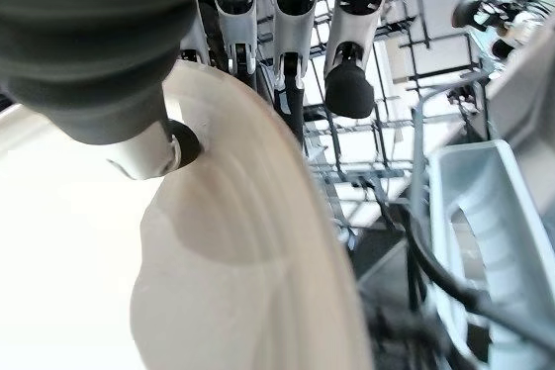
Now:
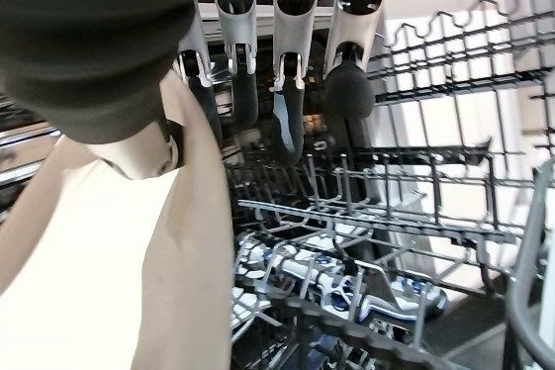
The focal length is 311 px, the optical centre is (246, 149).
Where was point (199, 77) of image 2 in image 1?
moved
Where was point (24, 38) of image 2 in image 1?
on the gripper
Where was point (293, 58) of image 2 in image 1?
on the gripper
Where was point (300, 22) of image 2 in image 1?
on the gripper
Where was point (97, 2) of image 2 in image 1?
on the gripper
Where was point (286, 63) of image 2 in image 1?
on the gripper
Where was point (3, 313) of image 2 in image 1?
out of view
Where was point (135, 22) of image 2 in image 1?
on the gripper
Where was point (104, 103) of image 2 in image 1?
on the gripper
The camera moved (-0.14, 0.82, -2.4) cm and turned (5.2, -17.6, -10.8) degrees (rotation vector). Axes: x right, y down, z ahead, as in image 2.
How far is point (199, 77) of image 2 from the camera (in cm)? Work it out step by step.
In image 1: it moved, so can't triangulate
Depth by eye ≈ 15.0 cm
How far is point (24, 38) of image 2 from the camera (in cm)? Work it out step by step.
In image 1: it moves with the camera, so can't triangulate
Depth by eye ≈ 5.2 cm
